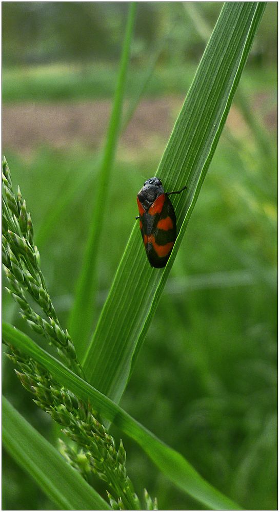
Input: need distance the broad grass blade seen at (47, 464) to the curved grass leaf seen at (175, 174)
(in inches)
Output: Roughly 1.4 inches.
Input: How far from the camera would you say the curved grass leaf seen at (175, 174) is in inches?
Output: I'd say 2.8 inches.
